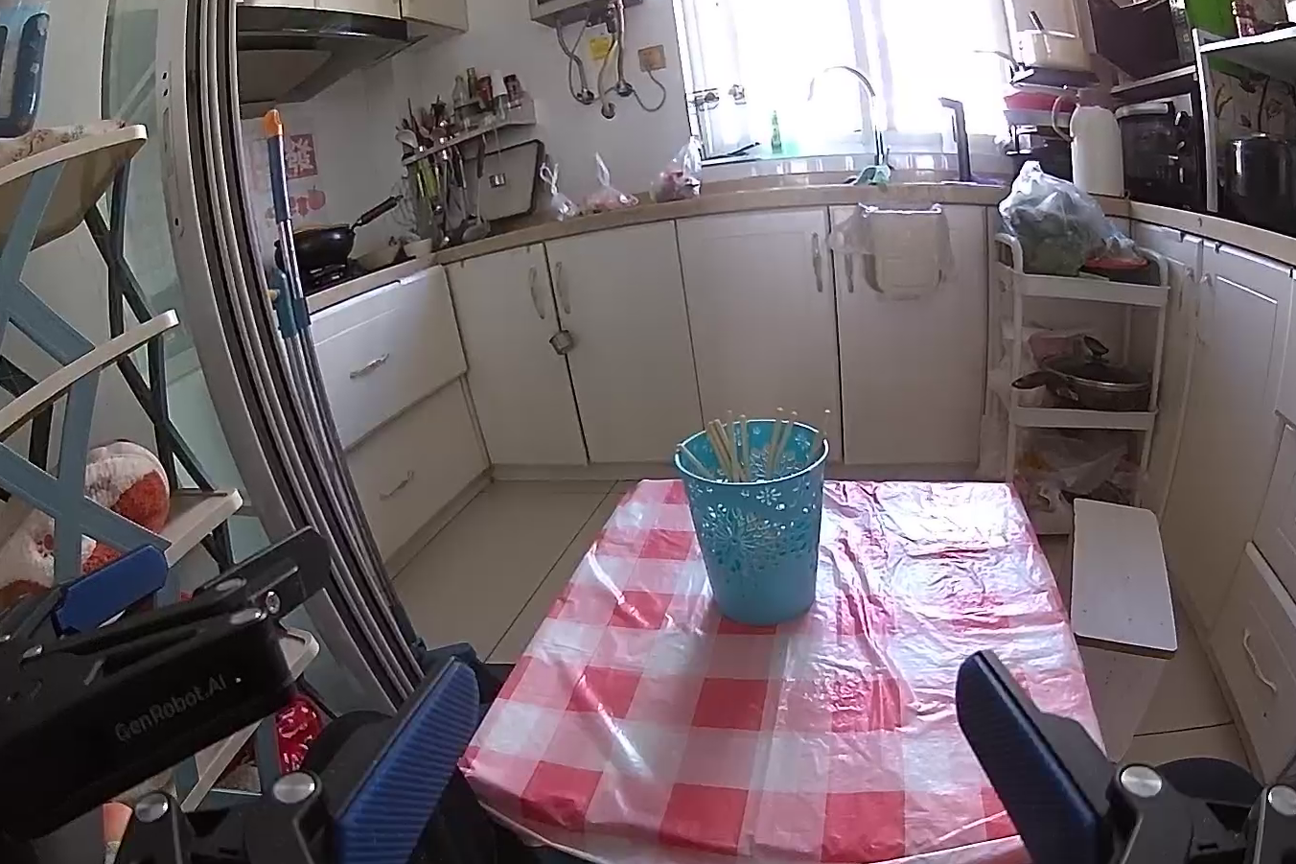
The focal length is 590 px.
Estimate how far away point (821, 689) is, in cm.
45.7
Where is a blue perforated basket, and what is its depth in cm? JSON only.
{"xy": [757, 532], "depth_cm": 47.6}
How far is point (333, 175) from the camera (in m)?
1.518
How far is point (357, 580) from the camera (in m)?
0.583
